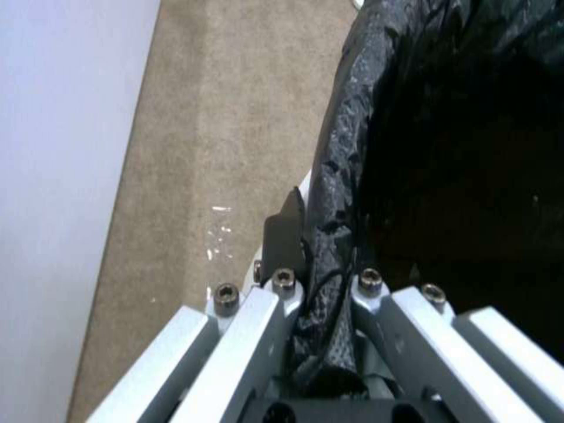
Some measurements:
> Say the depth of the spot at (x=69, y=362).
0.386 m.
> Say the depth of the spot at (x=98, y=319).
0.452 m.
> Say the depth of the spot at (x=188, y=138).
0.630 m.
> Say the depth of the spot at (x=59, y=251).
0.378 m.
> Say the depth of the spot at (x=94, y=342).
0.438 m.
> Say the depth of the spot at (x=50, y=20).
0.380 m.
